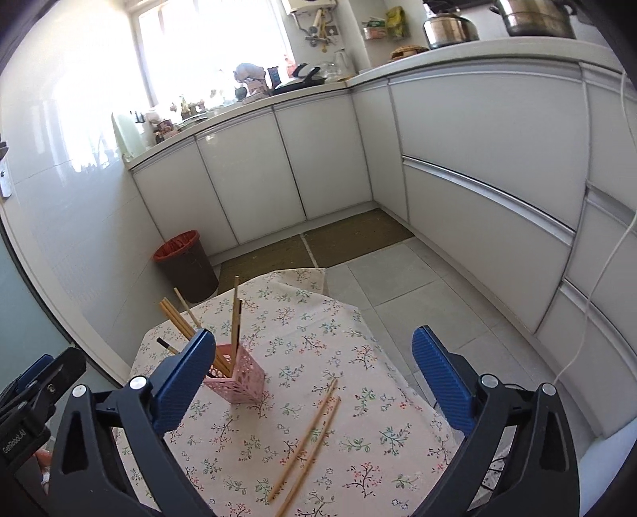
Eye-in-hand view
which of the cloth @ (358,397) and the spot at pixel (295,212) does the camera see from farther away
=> the spot at pixel (295,212)
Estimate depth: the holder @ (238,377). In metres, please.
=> 0.343 metres
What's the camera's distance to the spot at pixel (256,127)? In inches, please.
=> 40.7 inches
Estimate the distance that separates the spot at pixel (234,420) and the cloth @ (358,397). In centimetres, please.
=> 22.3 centimetres
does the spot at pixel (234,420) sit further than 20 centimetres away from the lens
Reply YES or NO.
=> YES
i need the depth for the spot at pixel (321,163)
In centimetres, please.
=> 120.5 centimetres
